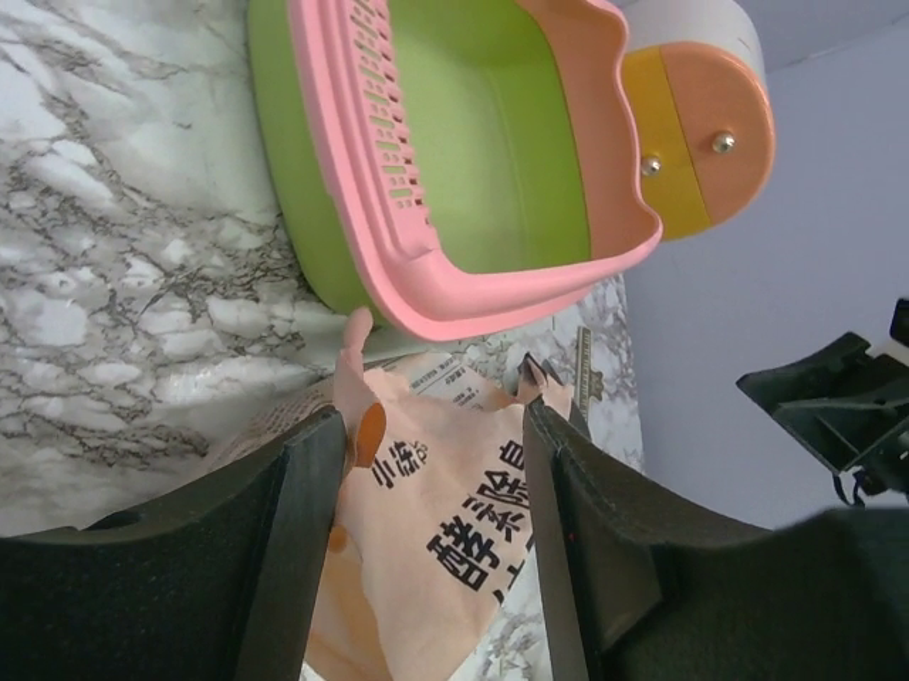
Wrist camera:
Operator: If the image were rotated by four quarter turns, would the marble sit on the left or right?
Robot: left
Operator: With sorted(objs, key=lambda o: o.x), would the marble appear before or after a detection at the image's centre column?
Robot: before
